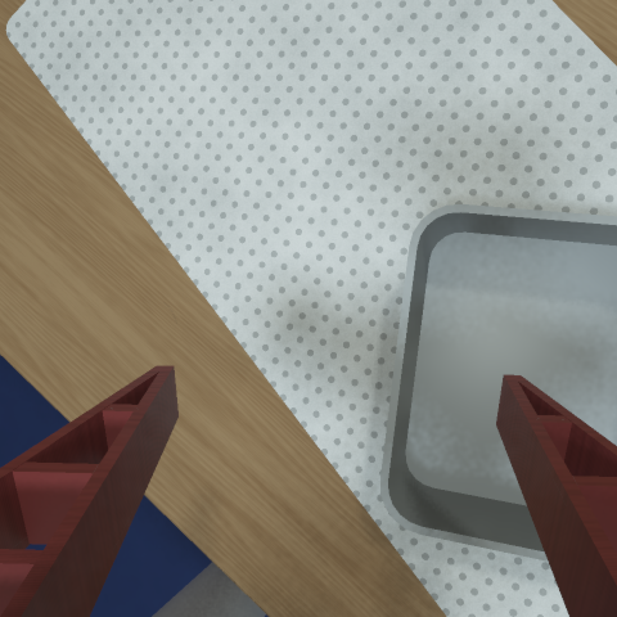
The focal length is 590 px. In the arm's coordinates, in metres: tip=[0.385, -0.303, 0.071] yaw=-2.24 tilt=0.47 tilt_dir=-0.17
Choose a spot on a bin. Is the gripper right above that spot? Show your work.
Bin: at (553, 327)
Where the gripper would land: (404, 360)
Offset right in the picture ≈ 0.064 m
Offset up in the picture ≈ 0.017 m
Picture right, in the arm's axes = (cos(yaw), sin(yaw)) = (cos(-2.24), sin(-2.24)) = (-0.620, -0.784)
Picture up, in the arm's axes = (-sin(yaw), cos(yaw)) = (0.784, -0.620)
Move = offset right × picture right + offset up × picture up = 0.064 × (-0.620, -0.784) + 0.017 × (0.784, -0.620) = (-0.026, -0.061) m
Goal = tip + move = (0.385, -0.303) + (-0.026, -0.061) = (0.359, -0.364) m
Distance to move = √((-0.026)² + (-0.061)²) = 0.066 m
Lined up (within 0.02 m)? 0.066 ≥ 0.02, so no
